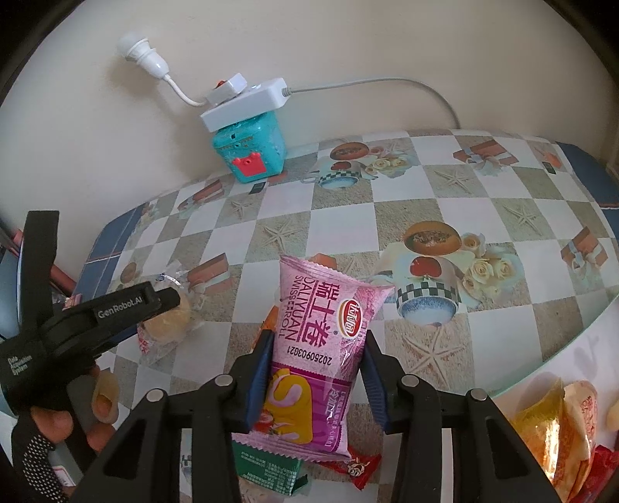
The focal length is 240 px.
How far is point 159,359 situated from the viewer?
0.206 metres

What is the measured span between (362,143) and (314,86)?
0.106 metres

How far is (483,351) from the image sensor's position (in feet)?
0.436

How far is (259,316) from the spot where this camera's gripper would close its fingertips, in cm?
8.5

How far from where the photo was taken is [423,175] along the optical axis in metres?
0.232

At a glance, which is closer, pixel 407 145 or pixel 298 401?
pixel 298 401

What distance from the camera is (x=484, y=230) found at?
178mm

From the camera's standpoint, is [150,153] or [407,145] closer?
[407,145]

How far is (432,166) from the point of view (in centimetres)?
23.6

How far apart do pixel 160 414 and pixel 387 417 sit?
0.235ft

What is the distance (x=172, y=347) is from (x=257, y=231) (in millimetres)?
157

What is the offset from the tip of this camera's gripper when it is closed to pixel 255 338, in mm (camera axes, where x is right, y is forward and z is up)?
(-50, 62, -19)

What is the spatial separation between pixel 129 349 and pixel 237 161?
0.285m

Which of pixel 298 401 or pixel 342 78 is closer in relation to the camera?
pixel 298 401

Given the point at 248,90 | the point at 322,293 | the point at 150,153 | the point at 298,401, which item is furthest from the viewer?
the point at 150,153

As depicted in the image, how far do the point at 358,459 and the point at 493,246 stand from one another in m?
0.200

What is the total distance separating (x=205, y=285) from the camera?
23.8cm

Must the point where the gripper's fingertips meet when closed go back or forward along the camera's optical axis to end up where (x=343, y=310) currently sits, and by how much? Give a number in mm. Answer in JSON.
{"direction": "back", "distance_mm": 22}

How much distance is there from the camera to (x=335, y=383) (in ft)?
0.300

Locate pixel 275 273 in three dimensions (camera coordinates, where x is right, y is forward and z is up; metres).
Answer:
(-0.035, 0.218, -0.001)

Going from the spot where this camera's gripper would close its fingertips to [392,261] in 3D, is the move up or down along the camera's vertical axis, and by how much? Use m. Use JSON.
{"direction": "up", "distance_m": 0.046}

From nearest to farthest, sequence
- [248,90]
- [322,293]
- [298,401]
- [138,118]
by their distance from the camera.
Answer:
1. [298,401]
2. [322,293]
3. [248,90]
4. [138,118]

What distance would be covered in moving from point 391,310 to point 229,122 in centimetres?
28.2

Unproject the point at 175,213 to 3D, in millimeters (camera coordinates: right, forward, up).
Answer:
(-234, 347, 101)

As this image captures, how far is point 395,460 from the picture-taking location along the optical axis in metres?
0.114

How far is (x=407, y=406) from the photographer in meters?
0.066

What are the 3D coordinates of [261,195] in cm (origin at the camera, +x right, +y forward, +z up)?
(-6.7, 29.2, 10.0)
